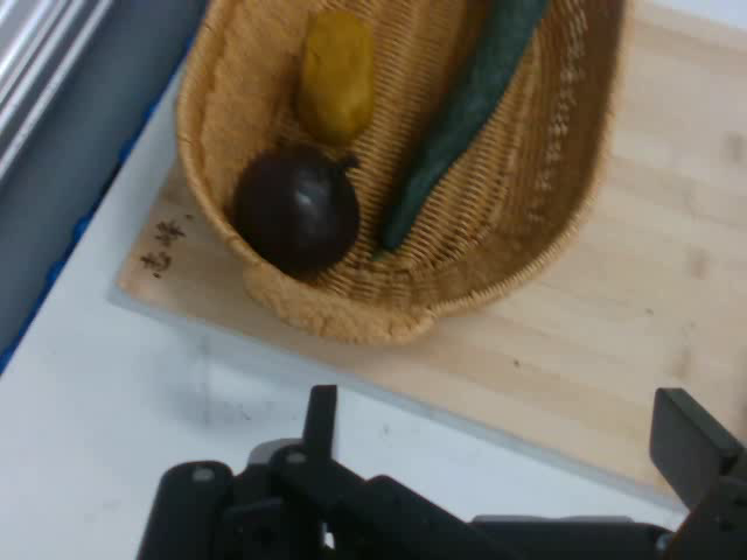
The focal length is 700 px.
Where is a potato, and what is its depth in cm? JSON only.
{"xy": [336, 74], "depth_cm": 45.6}
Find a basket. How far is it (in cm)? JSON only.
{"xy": [292, 309], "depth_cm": 37.6}
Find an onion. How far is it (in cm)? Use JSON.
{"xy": [297, 210], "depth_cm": 41.5}
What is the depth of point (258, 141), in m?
0.50
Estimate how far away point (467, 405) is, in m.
0.46
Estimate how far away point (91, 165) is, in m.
0.76
